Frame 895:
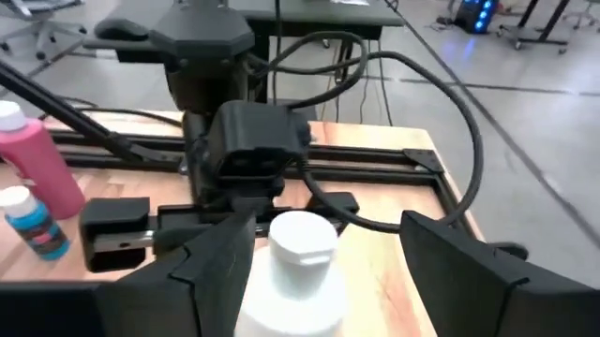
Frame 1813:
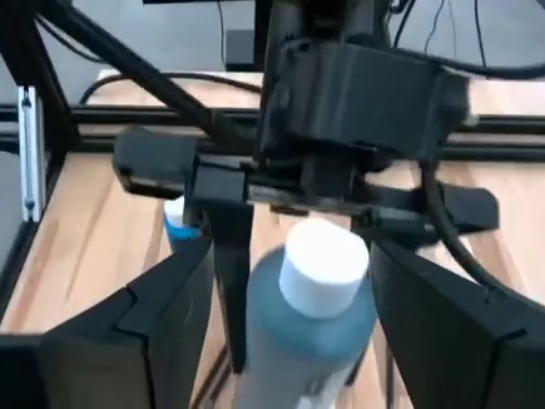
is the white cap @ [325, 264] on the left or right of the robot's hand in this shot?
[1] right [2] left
[1] right
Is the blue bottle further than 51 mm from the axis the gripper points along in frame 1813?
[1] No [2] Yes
[1] No
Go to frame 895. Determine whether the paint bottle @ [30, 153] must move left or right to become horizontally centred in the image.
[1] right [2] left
[1] right
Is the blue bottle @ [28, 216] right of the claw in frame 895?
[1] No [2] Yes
[1] No
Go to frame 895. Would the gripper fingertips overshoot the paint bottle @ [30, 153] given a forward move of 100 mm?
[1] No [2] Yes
[1] No
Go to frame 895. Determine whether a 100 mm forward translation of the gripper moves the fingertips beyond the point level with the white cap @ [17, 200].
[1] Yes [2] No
[2] No
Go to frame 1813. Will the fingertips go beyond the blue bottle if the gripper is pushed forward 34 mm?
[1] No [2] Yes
[2] Yes
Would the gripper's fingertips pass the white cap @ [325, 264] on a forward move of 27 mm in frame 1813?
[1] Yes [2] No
[1] Yes
